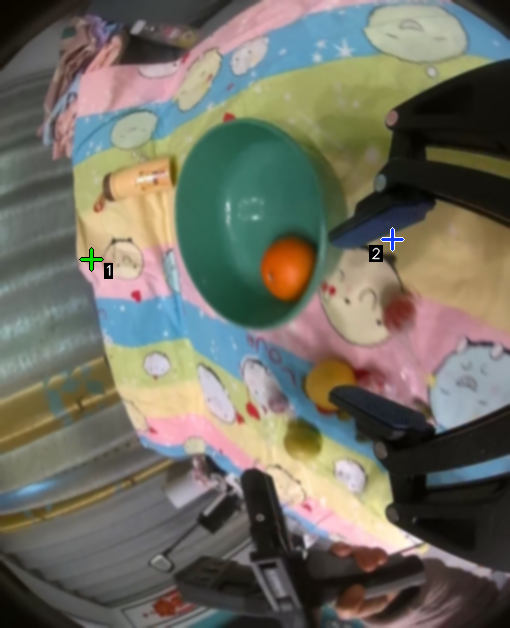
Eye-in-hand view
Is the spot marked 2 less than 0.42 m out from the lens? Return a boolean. True
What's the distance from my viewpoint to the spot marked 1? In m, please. 0.402 m.
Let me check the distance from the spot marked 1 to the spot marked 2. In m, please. 0.533 m.
